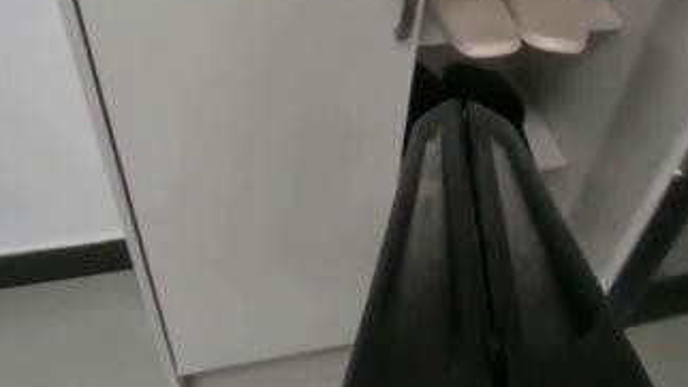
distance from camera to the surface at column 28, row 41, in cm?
77.7 centimeters
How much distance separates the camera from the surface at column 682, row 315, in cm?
106.2 centimeters
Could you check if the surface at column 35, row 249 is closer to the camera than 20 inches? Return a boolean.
false
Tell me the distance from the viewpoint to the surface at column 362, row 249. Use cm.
72.5 centimeters
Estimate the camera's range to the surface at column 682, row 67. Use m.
0.591 meters
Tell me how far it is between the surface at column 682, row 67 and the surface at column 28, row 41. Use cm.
66.7 centimeters
